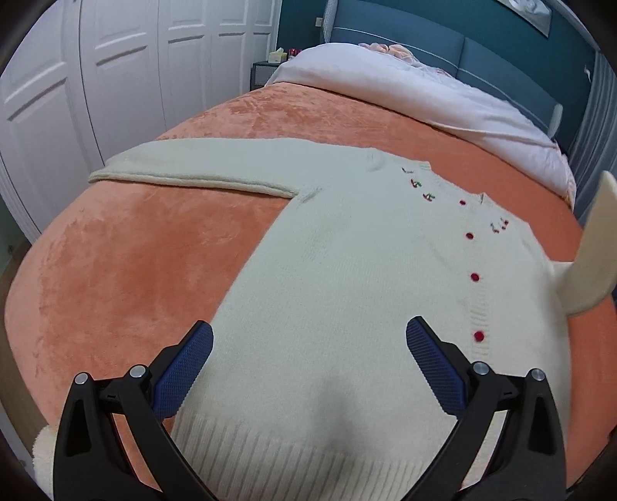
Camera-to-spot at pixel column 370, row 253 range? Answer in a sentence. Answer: Measured from the camera, the spot at pixel column 370, row 253 is 0.233 metres away.
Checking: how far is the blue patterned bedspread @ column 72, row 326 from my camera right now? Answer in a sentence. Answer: This photo doesn't show any blue patterned bedspread.
